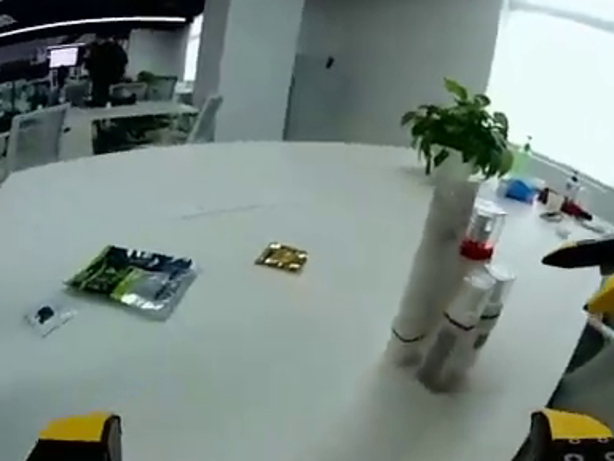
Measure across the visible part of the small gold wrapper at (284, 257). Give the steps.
Real size ≈ 6.3 cm
Endpoints: (263, 252), (304, 262)
Size in pixels = √((304 - 263)² + (262 - 252)²) = 42 px
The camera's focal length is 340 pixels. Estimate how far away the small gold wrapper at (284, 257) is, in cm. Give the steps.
Depth = focal length × real size / size in pixels = 340 × 6.3 / 42 = 51.0 cm
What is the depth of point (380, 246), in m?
0.565
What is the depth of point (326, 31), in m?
3.146
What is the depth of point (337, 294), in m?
0.425
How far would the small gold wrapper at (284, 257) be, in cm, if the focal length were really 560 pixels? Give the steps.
Depth = focal length × real size / size in pixels = 560 × 6.3 / 42 = 84.0 cm
